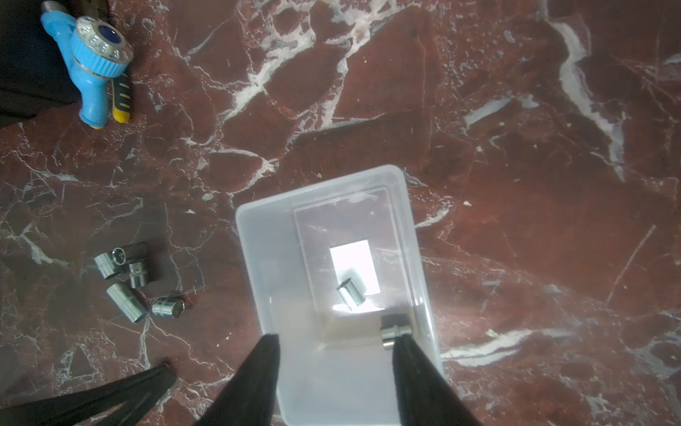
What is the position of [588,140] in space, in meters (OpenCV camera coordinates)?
(0.182, -0.046, 0.170)

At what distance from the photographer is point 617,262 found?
173 millimetres

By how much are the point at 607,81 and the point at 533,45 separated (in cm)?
5.3

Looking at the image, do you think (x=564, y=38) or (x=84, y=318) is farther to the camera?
(x=84, y=318)

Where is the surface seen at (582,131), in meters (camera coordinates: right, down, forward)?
(0.178, -0.052, 0.171)

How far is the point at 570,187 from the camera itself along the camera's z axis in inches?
6.90

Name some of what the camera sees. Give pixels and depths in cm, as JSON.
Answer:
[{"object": "translucent storage box", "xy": [258, 265], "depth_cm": 16.5}, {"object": "blue hose nozzle", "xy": [99, 62], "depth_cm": 21.2}, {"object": "yellow-black tool handle", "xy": [121, 99], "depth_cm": 24.7}]

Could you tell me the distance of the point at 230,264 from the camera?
0.813 feet

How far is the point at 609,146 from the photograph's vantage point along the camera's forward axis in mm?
168

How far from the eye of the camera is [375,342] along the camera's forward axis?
0.707 ft

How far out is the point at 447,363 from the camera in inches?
8.10

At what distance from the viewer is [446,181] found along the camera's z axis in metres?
0.194

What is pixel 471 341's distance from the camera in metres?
0.200

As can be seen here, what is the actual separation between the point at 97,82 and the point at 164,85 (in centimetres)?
5.6

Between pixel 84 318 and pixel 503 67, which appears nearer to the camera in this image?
pixel 503 67

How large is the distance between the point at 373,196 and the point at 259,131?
122 millimetres

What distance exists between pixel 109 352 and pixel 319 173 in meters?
0.342

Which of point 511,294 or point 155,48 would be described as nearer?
point 511,294
